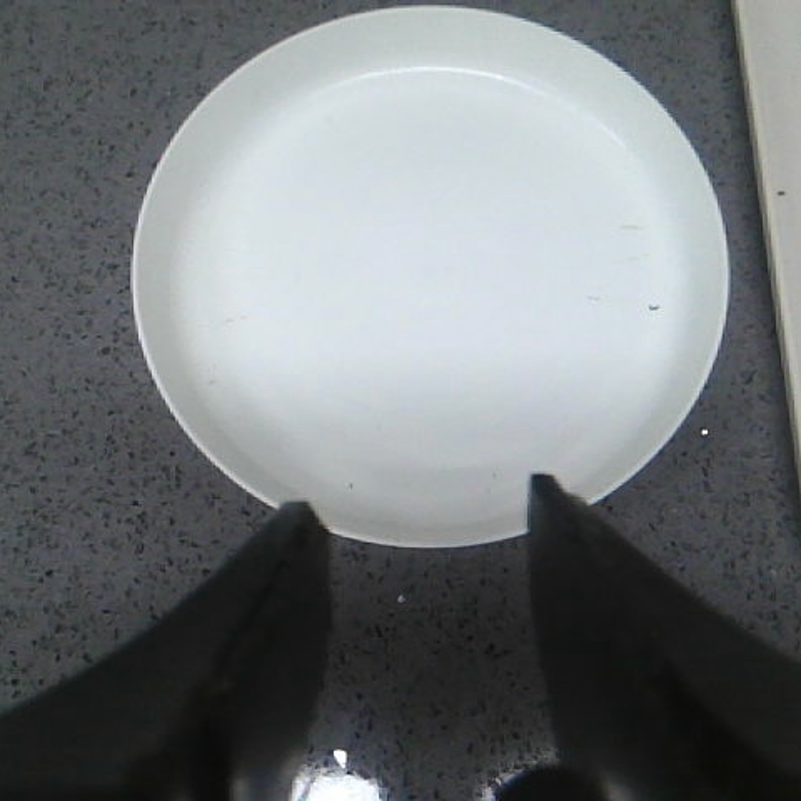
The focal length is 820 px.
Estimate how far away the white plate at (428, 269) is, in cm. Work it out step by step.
Actual size ≈ 18.5 cm
Edge pixels: (130, 277), (728, 277)
Size in pixels = 728 - 130 = 598 px
Distance from the camera = focal length × actual size / size in pixels = 820 × 18.5 / 598 = 25.4 cm
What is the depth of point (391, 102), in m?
0.30
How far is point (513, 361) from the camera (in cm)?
26.3
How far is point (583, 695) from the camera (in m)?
0.10
